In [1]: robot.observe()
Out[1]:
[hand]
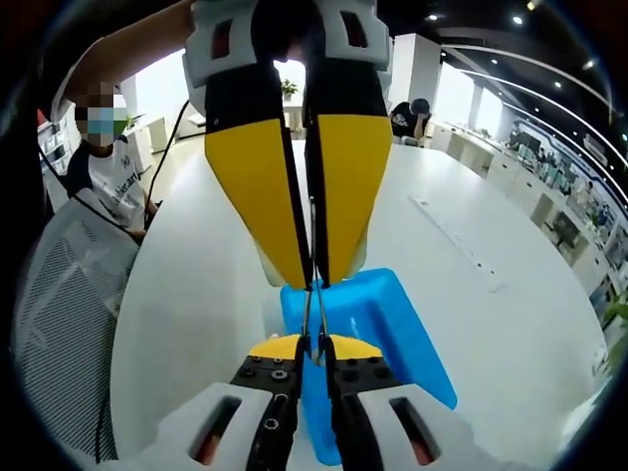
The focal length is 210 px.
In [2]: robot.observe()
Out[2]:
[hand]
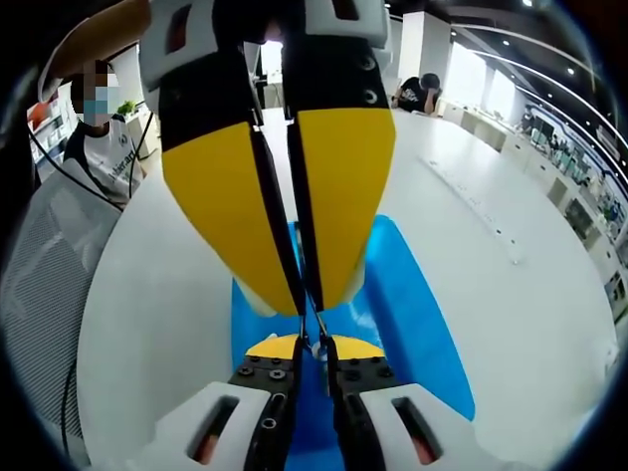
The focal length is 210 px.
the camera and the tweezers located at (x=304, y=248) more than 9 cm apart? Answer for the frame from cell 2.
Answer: No
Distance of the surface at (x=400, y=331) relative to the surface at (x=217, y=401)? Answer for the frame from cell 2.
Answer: 13.8 cm
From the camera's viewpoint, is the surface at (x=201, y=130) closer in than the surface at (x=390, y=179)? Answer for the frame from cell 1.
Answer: No
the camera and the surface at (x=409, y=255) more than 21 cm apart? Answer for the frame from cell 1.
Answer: Yes
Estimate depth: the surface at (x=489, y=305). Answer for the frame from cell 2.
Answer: 15.6 cm
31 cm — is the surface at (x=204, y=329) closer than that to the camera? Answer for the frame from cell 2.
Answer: Yes
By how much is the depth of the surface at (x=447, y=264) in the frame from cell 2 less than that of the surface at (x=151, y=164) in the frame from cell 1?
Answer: 238.6 cm
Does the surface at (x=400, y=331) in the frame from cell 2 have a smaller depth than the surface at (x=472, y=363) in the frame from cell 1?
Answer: Yes
